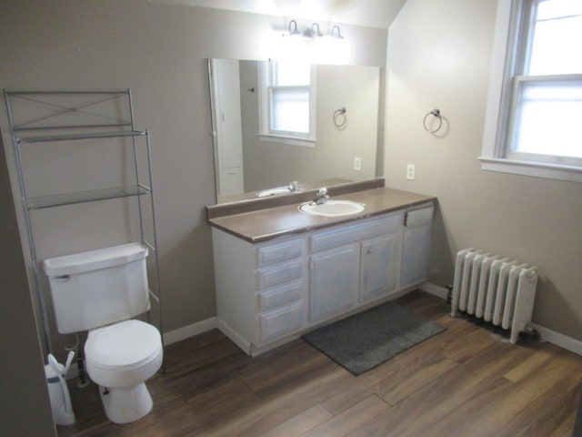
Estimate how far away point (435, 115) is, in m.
3.160
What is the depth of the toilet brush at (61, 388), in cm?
210.5
